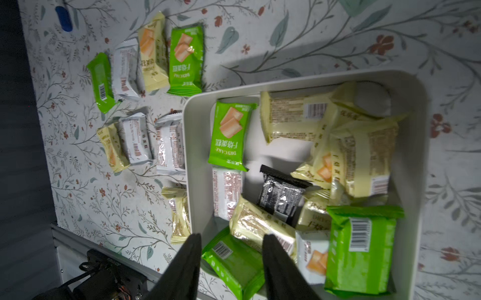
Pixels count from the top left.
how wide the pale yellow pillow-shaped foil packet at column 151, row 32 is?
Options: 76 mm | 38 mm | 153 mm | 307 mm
38 mm

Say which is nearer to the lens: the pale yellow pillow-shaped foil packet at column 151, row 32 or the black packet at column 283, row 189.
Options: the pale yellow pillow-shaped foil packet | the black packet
the black packet

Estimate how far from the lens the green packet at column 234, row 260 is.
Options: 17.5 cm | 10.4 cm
17.5 cm

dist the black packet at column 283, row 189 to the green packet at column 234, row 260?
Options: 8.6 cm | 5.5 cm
8.6 cm

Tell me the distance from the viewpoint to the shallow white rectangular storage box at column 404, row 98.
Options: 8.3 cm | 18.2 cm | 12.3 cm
12.3 cm

